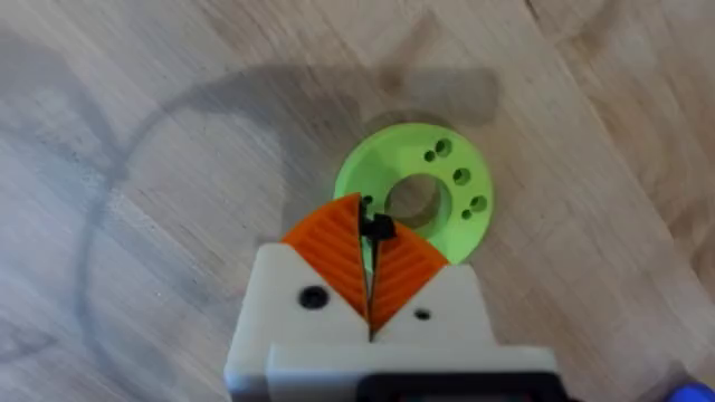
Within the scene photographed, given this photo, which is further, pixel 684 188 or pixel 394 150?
pixel 684 188

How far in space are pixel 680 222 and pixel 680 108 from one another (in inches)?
3.06

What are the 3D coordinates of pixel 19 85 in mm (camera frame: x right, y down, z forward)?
(-159, -51, 189)

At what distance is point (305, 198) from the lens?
0.23 m

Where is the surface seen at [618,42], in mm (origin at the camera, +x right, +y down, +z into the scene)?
(148, -88, 236)

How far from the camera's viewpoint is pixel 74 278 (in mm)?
215

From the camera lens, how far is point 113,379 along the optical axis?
233mm

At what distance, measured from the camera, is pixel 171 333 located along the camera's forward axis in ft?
0.76

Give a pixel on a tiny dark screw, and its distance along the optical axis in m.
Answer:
(378,228), 0.178 m

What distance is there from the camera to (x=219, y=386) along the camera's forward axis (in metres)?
0.25

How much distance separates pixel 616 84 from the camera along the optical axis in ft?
0.79

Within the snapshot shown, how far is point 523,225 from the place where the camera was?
10.03 inches

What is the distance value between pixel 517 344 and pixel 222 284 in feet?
0.64

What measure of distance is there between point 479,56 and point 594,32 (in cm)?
7.0

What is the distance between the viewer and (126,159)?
205 millimetres

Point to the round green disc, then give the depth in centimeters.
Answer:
(448,178), 21.9 centimeters

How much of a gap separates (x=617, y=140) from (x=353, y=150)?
16.5 centimetres

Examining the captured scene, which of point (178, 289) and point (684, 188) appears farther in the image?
point (684, 188)

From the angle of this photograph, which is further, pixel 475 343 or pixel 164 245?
pixel 164 245
